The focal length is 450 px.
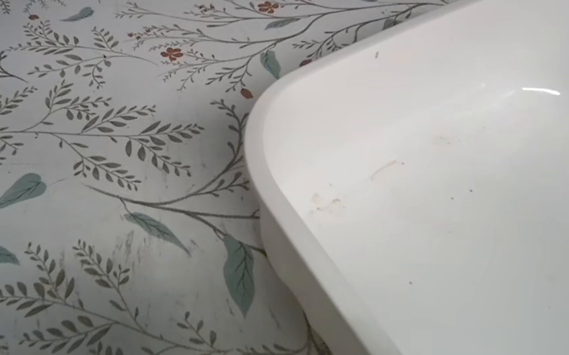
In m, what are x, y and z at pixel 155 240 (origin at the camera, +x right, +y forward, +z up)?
(-0.067, 0.226, -0.031)

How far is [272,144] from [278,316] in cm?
7.5

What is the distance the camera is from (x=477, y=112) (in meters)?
0.305

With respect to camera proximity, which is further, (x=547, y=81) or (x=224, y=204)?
(x=547, y=81)

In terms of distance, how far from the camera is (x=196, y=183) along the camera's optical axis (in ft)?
0.827

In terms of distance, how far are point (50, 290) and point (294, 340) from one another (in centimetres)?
11.6

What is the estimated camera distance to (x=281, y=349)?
0.676ft

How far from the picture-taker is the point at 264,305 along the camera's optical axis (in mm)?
216

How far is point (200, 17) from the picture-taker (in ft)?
1.143

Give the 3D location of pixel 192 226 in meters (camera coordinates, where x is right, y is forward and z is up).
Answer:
(-0.049, 0.235, -0.024)

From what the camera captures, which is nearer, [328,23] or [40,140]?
[40,140]

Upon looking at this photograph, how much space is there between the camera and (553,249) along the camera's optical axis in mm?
255

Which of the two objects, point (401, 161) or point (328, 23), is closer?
point (401, 161)

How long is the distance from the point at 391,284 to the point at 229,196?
87 mm

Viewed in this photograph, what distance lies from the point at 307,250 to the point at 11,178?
0.183m

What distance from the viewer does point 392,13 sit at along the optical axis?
375mm

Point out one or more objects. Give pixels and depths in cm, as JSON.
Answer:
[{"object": "storage box", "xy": [261, 139], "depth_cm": 17.8}]

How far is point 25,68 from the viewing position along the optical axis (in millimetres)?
289
